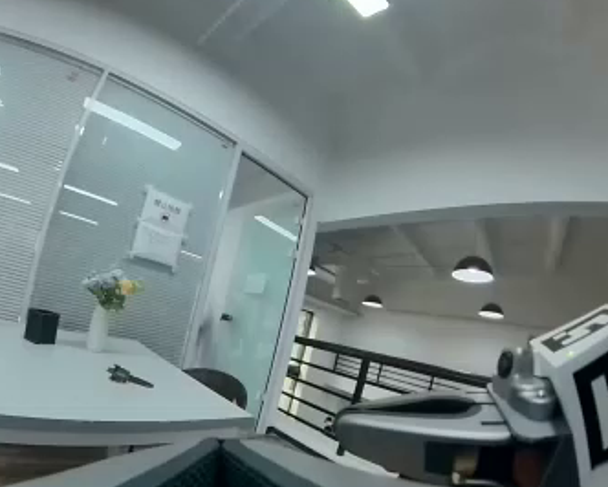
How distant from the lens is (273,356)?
2377 millimetres

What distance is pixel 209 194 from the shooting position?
6.403 ft

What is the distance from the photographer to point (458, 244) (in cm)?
445.8

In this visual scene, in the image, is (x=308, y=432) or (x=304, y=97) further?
(x=304, y=97)

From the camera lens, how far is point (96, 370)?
57.8cm

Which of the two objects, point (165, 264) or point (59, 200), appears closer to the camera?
point (59, 200)

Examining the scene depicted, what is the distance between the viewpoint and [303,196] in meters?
2.847

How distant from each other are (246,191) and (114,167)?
109.2cm

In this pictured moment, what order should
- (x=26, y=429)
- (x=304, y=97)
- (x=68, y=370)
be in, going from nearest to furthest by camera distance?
(x=26, y=429), (x=68, y=370), (x=304, y=97)

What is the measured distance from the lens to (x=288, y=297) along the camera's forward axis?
2531 millimetres

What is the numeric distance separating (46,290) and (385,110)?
3340mm

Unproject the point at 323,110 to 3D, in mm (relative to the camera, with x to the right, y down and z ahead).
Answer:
(260, -1479, 3165)

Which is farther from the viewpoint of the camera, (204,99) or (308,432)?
(308,432)

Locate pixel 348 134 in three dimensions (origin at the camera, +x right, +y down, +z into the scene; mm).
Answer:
(517, -1194, 3170)

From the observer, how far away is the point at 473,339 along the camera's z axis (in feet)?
14.757

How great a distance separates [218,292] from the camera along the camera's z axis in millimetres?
2033

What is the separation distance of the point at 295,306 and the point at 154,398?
80.97 inches

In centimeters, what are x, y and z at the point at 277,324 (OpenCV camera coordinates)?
(-22.3, 74.1, 247.6)

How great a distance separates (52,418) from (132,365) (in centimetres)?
53.4

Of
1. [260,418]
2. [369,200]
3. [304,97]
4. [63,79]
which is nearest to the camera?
[63,79]

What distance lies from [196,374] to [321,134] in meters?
2.707

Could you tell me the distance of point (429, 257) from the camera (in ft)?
15.746

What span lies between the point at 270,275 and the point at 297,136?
1.393m
